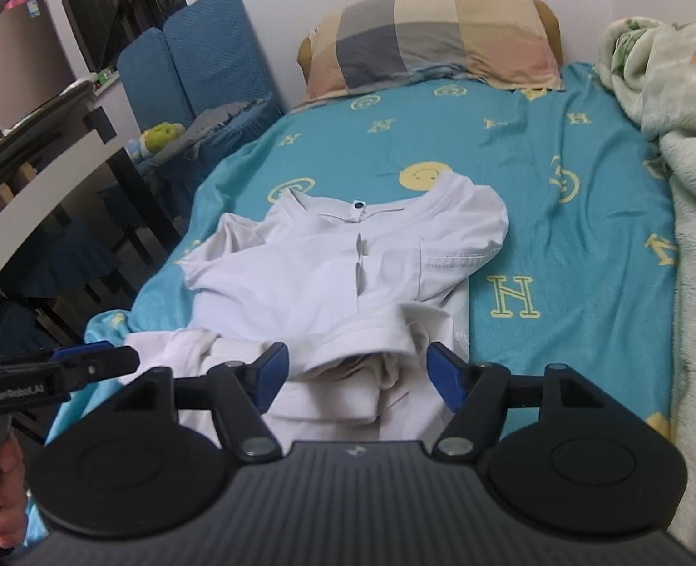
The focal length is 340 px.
Question: Could you estimate how far the surface at [504, 6] is from the camera? Roughly is fine. Reply in plain English.
Answer: Maybe 24 in.

Question: I need to know which of the surface at [289, 536] and the surface at [274, 300] is farther from the camera. Reply in plain English.
Answer: The farther one is the surface at [274, 300].

Question: Depth of the surface at [234, 172] from the viewer? Roughly is fine. Reply in plain English.
Answer: Roughly 21 in.

Question: What's the distance to the surface at [104, 260] from the camera position? Roughly is fine. Reply in plain English.
Answer: About 41 in from the camera.

